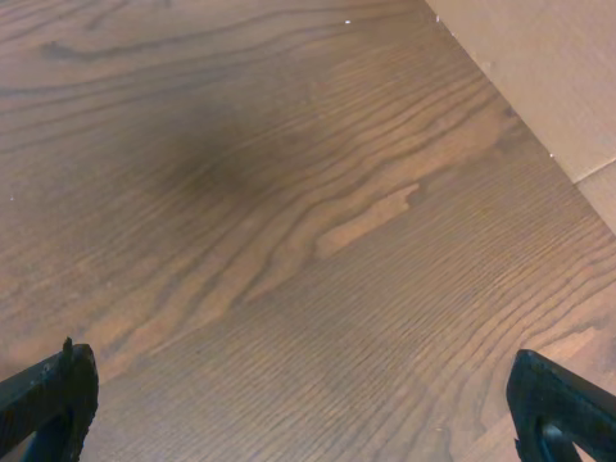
Relative to the camera, the spot at 193,252 sits at a depth of 32.4 centimeters.
The camera sees the spot at 23,352 at a depth of 27.8 centimeters.
A string stretched from the spot at 123,191 to the spot at 300,113 would measure 17.1 centimeters.
